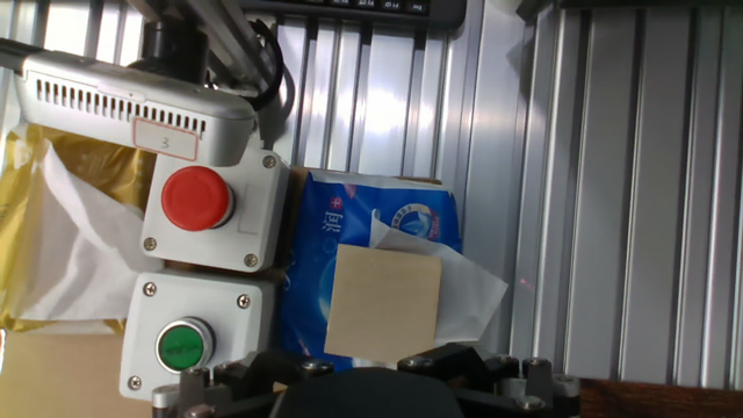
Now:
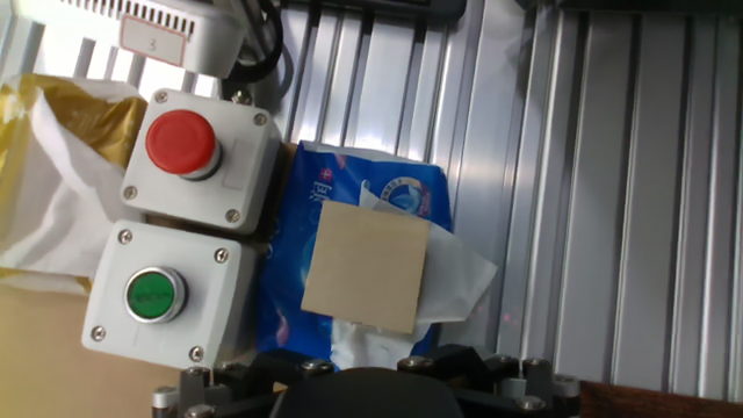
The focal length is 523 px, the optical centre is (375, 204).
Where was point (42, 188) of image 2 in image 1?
[61, 238]
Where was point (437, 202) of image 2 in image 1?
[446, 224]
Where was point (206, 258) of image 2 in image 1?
[229, 304]
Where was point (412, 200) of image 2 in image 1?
[422, 225]
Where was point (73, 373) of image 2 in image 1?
[111, 401]
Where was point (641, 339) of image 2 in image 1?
[647, 336]
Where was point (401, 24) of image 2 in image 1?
[400, 34]
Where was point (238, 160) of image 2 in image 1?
[251, 205]
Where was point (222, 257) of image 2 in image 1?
[244, 302]
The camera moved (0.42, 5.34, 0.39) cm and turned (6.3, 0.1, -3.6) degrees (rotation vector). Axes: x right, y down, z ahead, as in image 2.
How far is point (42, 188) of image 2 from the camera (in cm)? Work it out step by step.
In image 1: (61, 238)
Lens distortion: small
Corrected for the turn = (61, 238) rotated by (-6.3, -0.1, 3.6) degrees = (53, 276)
Disparity in y = 276 - 188 = 88 px
Pixels from centre = 276 - 204 = 72 px
Depth = (focal length * move down - pixels from centre * move ahead) / disparity = (523 * 5.34 - 72 * 0.39) / 88 = (2792.82 - 28.08) / 88 = 2764.74 / 88 = 31.4 cm
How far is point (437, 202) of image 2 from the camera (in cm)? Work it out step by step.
In image 1: (446, 224)
Lens distortion: small
Corrected for the turn = (446, 224) rotated by (-6.3, -0.1, 3.6) degrees = (443, 286)
Disparity in y = 286 - 202 = 84 px
Pixels from centre = 286 - 204 = 82 px
Depth = (focal length * move down - pixels from centre * move ahead) / disparity = (523 * 5.34 - 82 * 0.39) / 84 = (2792.82 - 31.98) / 84 = 2760.84 / 84 = 32.9 cm
